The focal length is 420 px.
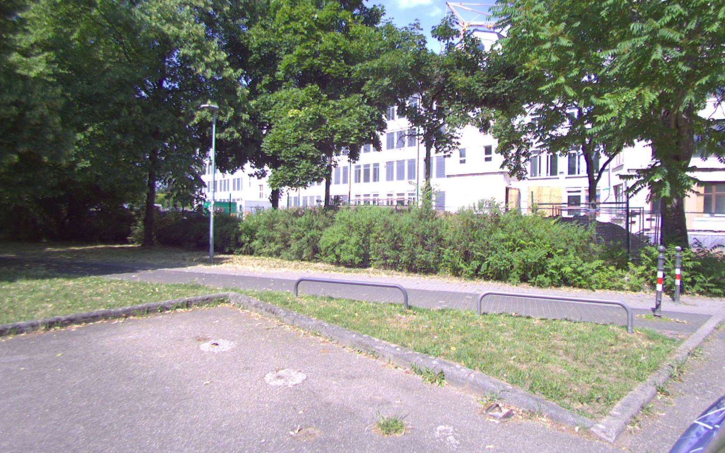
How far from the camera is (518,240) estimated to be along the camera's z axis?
391 inches

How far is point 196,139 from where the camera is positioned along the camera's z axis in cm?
1705

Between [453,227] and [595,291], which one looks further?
[453,227]

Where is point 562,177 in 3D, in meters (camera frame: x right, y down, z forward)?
(19.45, -4.55, 40.98)

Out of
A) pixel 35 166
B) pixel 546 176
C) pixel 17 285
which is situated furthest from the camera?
pixel 546 176

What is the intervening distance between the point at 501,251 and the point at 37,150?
10.7 metres

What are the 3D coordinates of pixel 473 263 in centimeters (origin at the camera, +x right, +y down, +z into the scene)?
(265, 86, 1017)

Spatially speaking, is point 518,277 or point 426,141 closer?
point 518,277

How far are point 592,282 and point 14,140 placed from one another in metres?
12.9

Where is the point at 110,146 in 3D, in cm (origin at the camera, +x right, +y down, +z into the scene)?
(-772, -236, 1303)

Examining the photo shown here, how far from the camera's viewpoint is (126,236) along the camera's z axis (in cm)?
1916

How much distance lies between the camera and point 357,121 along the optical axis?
12440 mm

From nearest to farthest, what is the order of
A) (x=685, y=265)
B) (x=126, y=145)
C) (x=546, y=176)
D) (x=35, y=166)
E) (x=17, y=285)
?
(x=17, y=285), (x=685, y=265), (x=35, y=166), (x=126, y=145), (x=546, y=176)

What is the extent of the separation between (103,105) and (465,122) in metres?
11.0

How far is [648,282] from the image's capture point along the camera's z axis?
30.2 feet

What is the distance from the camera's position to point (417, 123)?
12.6 metres

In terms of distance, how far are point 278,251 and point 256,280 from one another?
13.9 feet

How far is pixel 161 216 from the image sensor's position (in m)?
19.2

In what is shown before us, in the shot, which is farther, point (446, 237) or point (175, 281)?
point (446, 237)

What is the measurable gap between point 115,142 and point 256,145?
4.50m

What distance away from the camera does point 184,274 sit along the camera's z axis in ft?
33.4

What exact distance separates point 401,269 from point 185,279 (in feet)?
17.5

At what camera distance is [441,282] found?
9668 millimetres
